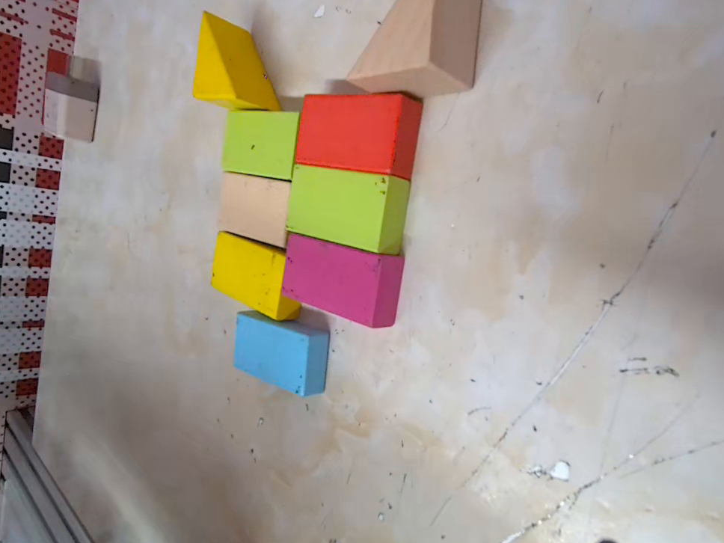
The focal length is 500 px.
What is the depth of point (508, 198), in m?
0.186
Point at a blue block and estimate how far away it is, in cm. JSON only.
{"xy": [280, 349], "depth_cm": 24.5}
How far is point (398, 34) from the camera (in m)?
0.180
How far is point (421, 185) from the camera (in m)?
0.211
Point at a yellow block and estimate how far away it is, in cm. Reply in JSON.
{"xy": [250, 262], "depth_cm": 25.9}
